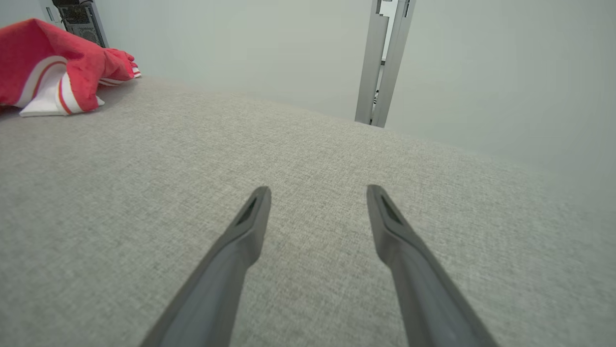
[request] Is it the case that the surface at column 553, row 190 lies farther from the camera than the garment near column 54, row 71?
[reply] No.
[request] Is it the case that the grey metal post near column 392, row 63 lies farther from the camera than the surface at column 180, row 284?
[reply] Yes.
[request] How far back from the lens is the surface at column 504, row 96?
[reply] 44.4cm.
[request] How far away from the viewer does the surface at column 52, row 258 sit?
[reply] 10.6cm.
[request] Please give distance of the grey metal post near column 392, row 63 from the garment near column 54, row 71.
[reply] 53.5cm.
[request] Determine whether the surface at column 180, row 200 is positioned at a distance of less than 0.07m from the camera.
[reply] No.
